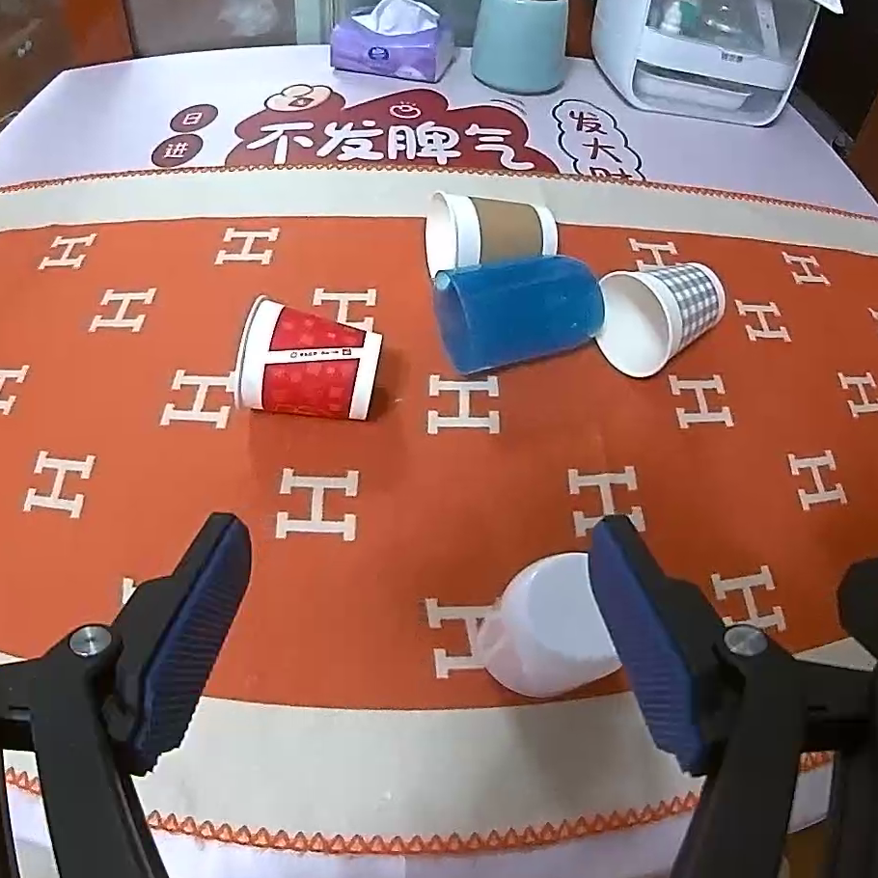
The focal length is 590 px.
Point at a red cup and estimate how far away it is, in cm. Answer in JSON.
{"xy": [300, 365], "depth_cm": 33.2}
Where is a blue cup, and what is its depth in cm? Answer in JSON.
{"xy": [509, 313], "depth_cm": 36.9}
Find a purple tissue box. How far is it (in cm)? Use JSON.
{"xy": [418, 55], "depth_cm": 63.9}
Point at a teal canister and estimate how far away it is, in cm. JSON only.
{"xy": [520, 25], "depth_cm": 59.0}
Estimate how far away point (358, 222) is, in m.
0.49
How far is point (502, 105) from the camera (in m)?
0.64
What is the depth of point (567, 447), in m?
0.37
